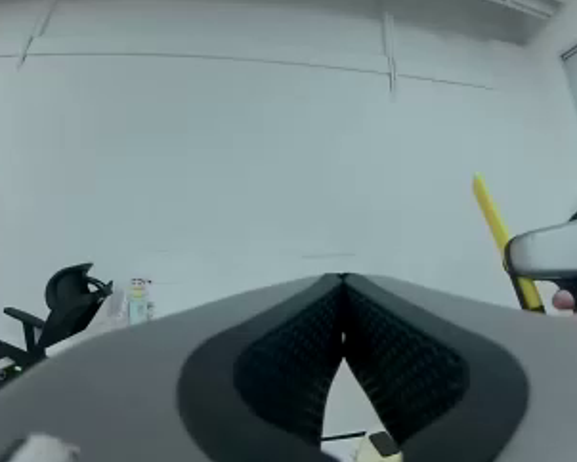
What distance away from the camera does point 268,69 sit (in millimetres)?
1523

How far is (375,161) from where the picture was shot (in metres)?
1.549

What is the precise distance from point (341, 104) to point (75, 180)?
1.575 meters

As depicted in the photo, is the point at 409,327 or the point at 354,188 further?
the point at 354,188

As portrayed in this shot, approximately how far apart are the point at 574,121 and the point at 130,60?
10.152 ft

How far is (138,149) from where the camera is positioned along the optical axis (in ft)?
4.852

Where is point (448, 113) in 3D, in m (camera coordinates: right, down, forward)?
(1.044, -0.721, 1.582)

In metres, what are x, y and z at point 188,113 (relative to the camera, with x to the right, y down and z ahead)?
(-0.578, -0.618, 1.497)

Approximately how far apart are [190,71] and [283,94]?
1.910ft

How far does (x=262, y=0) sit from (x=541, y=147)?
237.8cm

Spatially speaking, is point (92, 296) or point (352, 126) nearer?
point (92, 296)

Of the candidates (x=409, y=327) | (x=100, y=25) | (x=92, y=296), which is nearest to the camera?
(x=409, y=327)

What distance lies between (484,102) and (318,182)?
137.5cm

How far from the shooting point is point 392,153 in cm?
155.6

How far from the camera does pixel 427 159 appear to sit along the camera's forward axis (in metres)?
1.567

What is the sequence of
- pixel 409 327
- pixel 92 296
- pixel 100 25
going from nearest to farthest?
pixel 409 327, pixel 92 296, pixel 100 25

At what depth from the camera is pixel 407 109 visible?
1567 millimetres

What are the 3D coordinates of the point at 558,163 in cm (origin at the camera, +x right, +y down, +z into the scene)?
(201.7, -35.5, 157.7)

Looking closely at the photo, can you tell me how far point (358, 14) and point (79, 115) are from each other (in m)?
1.945

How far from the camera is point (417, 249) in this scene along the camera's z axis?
1553 mm

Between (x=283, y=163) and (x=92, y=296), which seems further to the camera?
(x=283, y=163)

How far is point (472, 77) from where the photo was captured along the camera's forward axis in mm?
1602

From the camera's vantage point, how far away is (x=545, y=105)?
1.593m
